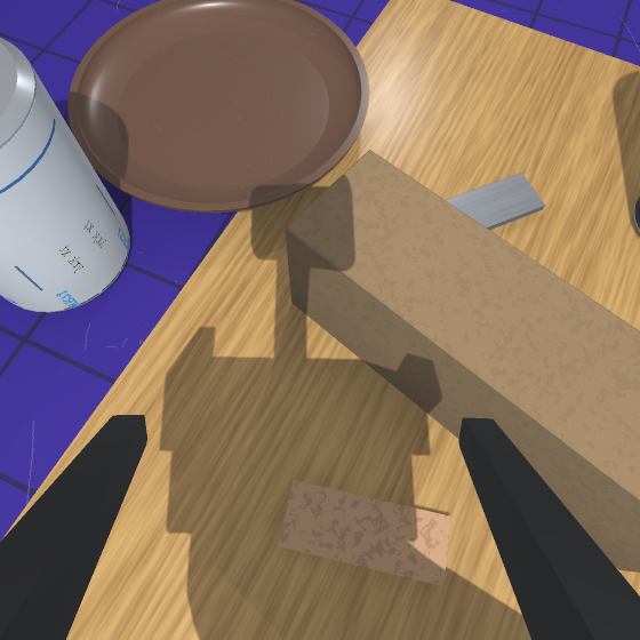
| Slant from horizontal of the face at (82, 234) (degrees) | 90 |
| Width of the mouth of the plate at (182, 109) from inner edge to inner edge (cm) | 17.0 |
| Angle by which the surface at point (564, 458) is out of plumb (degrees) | 0 |
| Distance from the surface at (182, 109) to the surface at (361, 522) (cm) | 26.0 |
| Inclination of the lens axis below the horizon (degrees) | 67 |
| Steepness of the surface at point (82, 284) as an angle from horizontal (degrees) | 90 |
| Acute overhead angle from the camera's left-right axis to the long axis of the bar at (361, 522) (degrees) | 12 |
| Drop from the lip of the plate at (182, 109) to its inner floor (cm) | 1.4 |
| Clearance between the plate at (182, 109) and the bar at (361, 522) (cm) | 14.1 |
